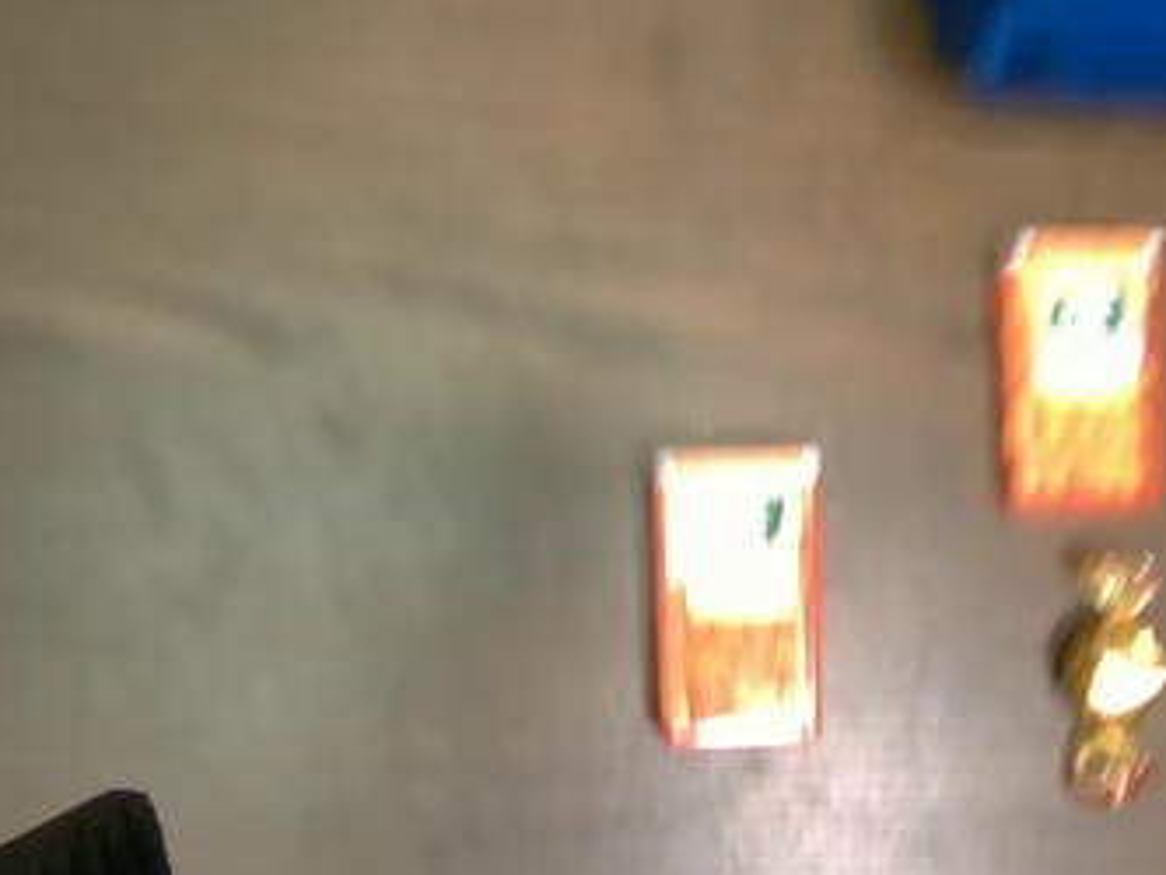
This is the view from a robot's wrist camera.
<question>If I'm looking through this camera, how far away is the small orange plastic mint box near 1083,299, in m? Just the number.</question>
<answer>0.283</answer>
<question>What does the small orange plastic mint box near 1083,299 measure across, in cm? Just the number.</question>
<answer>4.1</answer>
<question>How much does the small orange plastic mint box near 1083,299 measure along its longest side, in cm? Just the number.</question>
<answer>7.2</answer>
